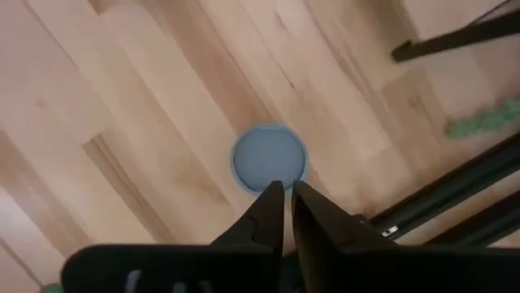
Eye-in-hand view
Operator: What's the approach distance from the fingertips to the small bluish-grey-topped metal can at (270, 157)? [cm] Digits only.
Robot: 14.7
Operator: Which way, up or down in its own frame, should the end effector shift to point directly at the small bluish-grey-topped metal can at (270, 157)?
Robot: down
